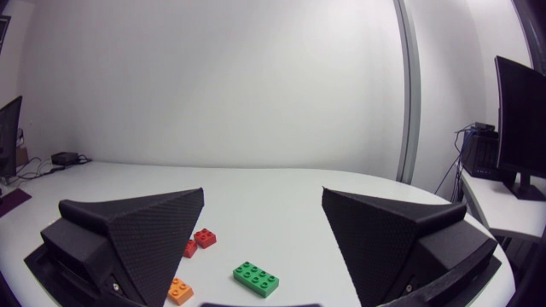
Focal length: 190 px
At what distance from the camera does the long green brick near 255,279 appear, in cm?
Roughly 22.4 cm.
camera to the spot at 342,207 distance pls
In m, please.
Roughly 0.090 m.
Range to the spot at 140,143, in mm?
Roughly 783 mm.
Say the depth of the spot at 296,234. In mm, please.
Roughly 362 mm.
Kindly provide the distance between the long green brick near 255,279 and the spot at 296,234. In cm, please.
Roughly 15.8 cm.
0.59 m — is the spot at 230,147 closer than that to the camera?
No.
